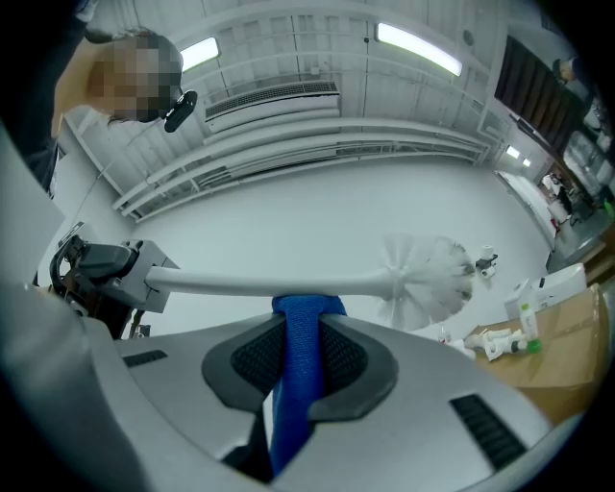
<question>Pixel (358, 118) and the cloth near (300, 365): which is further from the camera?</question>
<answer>pixel (358, 118)</answer>
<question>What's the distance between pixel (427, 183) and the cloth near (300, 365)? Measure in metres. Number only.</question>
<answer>2.05</answer>
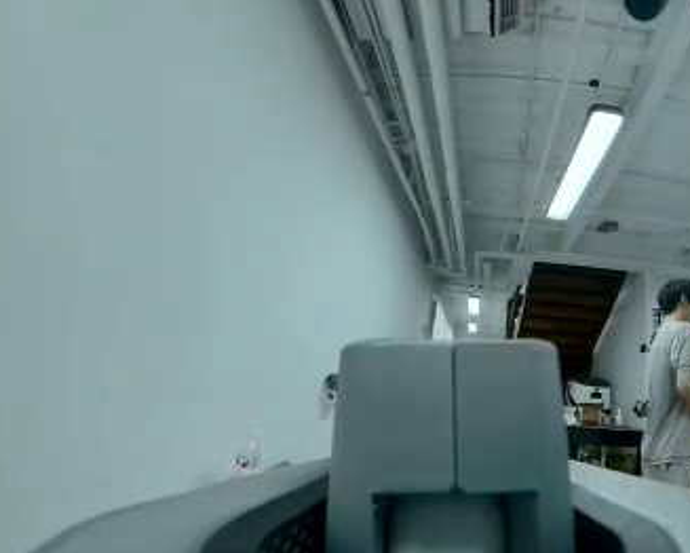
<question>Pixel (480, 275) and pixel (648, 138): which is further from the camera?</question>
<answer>pixel (480, 275)</answer>
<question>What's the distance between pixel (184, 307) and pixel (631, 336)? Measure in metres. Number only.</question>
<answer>4.32</answer>
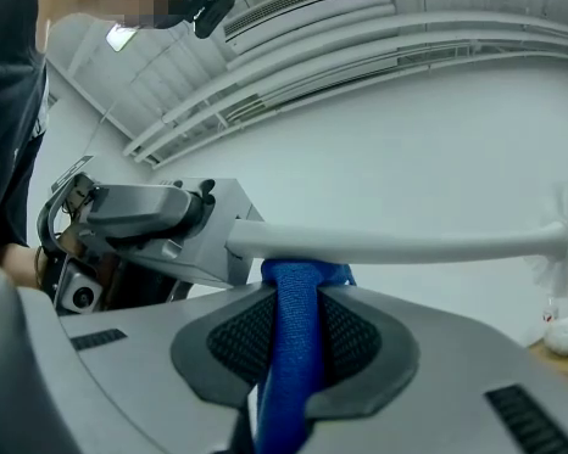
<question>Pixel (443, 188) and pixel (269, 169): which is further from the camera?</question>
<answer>pixel (269, 169)</answer>
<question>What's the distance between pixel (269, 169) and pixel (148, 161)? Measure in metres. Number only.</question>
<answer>1.95</answer>
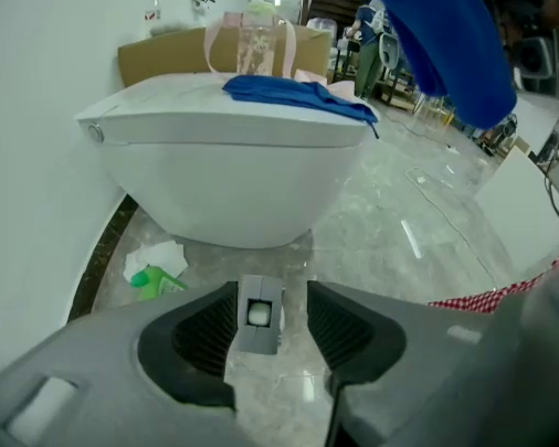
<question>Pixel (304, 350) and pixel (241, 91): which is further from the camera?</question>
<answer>pixel (304, 350)</answer>
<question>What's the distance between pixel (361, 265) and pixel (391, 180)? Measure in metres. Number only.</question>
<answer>0.66</answer>
